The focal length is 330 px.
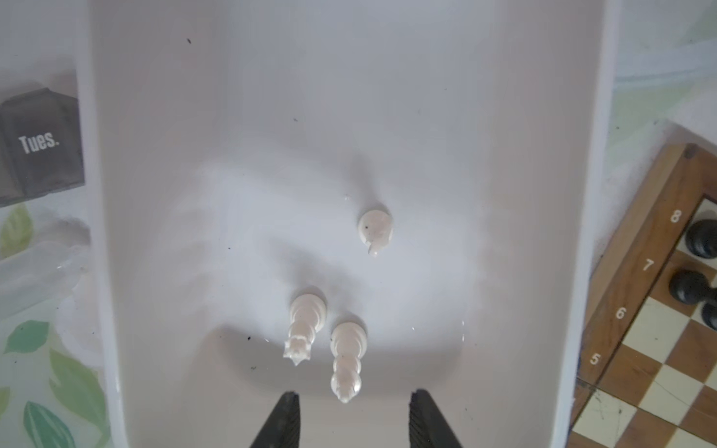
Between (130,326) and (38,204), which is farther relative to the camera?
(38,204)

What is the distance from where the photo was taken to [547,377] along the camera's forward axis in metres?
0.121

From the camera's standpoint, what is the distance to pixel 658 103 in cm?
16.8

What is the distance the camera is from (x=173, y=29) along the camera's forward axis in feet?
0.456

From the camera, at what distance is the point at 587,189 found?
0.107 meters

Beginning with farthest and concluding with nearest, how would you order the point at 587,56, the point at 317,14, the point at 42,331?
the point at 42,331
the point at 317,14
the point at 587,56

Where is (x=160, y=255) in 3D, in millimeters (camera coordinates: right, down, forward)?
(-81, 12, 135)

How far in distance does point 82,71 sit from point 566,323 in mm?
173

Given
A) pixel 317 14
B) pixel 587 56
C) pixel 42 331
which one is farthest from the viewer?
pixel 42 331

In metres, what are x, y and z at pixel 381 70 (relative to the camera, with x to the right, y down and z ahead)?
(0.011, -0.070, 0.160)

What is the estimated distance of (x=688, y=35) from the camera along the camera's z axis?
0.164 m

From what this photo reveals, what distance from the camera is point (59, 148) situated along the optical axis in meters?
0.144

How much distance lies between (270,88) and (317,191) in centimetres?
5.2

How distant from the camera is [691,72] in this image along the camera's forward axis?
0.166 m

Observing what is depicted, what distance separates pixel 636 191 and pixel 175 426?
0.802 feet

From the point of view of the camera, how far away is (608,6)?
3.93 inches

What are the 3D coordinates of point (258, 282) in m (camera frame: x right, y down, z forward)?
(-0.053, 0.029, 0.174)

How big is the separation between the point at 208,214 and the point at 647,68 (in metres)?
0.230

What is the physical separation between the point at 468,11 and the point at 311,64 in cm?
7.8

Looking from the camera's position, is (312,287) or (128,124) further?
(312,287)

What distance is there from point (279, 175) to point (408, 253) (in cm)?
7.6

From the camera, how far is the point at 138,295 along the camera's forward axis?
0.121 metres

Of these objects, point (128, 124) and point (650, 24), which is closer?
point (128, 124)
